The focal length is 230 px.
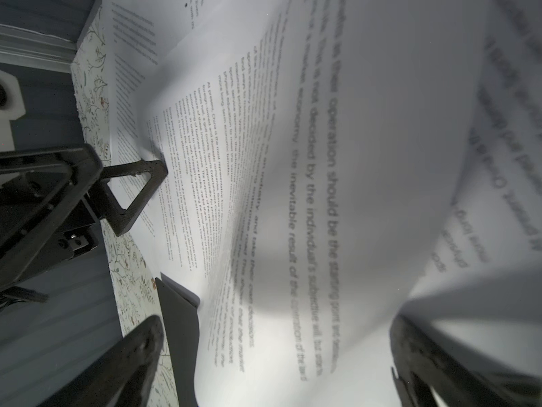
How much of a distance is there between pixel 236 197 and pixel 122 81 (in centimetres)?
22.7

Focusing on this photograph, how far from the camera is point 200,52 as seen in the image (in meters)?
0.15

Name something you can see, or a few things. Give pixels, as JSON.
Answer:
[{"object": "buckled sheet", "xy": [315, 176]}]

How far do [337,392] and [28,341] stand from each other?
66.7 centimetres

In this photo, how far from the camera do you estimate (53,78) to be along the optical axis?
469 millimetres

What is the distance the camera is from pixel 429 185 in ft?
0.25

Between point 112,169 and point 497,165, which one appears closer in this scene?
point 497,165

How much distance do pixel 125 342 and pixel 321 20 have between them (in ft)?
0.43

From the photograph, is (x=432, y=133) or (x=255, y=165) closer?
(x=432, y=133)

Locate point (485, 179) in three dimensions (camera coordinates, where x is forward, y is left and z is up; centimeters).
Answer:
(6.6, -6.5, 0.7)

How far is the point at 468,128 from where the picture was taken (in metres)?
0.07

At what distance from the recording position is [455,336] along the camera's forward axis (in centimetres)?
8.0

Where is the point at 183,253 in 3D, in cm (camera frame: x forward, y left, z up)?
(22.9, 8.6, -4.6)

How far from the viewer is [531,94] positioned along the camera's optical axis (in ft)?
0.19

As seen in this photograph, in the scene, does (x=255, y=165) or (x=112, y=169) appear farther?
(x=112, y=169)

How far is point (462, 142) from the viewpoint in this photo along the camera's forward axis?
6.8cm

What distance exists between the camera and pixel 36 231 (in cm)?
12.0

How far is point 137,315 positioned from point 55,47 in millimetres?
498
